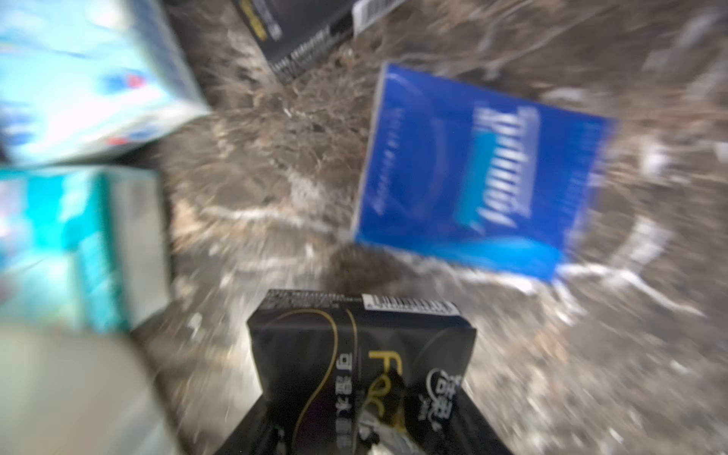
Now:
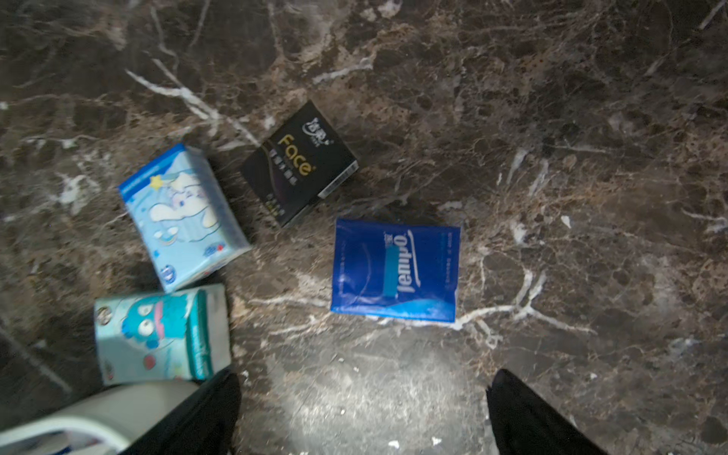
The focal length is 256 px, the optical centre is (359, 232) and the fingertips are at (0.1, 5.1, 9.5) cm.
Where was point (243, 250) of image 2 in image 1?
[191, 109]
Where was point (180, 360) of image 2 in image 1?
[61, 296]
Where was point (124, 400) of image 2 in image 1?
out of view
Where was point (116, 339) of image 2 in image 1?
out of view
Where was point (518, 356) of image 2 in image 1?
[593, 334]
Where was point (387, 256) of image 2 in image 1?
[474, 150]
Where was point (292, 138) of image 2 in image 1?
out of view
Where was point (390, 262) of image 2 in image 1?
[477, 163]
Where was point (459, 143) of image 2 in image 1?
out of view
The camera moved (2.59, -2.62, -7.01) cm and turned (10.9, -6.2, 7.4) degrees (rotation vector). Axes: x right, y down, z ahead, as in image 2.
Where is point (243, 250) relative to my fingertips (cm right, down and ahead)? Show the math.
Match in image 1: (191, 109)
Lens distortion: small, but non-square pixels can throw off triangulation
Depth by eye ~ 17.1 cm
Right of the camera = (x - centre x) * depth / focal length = (243 - 359) * 17.1 / 256 = -7.7 cm
Down from the camera = (y - centre y) * depth / focal length = (250 - 232) * 17.1 / 256 = 1.2 cm
From the fingertips = (right, down, depth) - fingertips = (-7.7, 1.2, 17.1) - (0.1, 5.1, 9.5) = (-7.8, -3.9, 7.6) cm
Between the fingers? no
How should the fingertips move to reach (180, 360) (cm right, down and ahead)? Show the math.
Match in image 1: (61, 296)
Lens distortion: small
Corrected for the turn = (61, 296) rotated by (-10.9, 6.2, -7.4) degrees = (113, 376)
Shift in x = 113 - 180 = -67 px
Pixels from centre = 113 - 359 = -246 px
Depth = (focal length * move right - pixels from centre * move ahead) / shift = (256 * 2.59 - (-246) * (-7.01)) / (-67) = (663.04 - 1724.46) / (-67) = -1061.42 / (-67) = 15.8 cm
Right of the camera ~ -11.1 cm
Down from the camera ~ 7.4 cm
From the fingertips = (right, down, depth) - fingertips = (-11.1, 7.4, 15.8) - (0.1, 5.1, 9.5) = (-11.2, 2.3, 6.3) cm
Between the fingers? no
